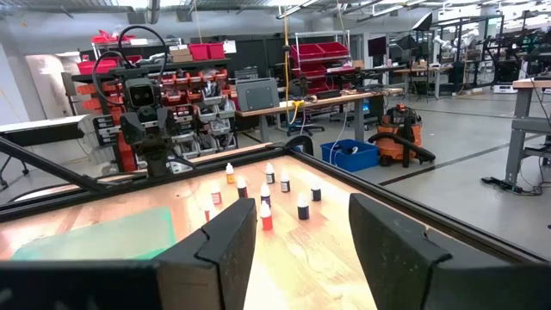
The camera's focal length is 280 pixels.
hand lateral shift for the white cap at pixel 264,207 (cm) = left: 3.1
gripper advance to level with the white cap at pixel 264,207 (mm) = 301
